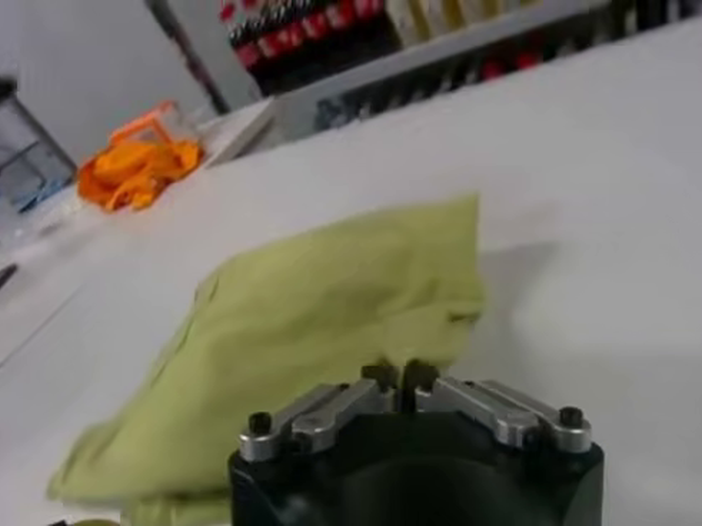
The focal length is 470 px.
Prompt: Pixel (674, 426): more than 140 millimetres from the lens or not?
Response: Yes

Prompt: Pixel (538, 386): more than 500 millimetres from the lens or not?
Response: No

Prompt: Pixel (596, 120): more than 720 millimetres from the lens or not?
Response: No

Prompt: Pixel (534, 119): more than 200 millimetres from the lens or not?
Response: Yes

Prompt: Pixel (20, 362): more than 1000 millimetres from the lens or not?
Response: No

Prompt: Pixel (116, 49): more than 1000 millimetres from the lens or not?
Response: Yes

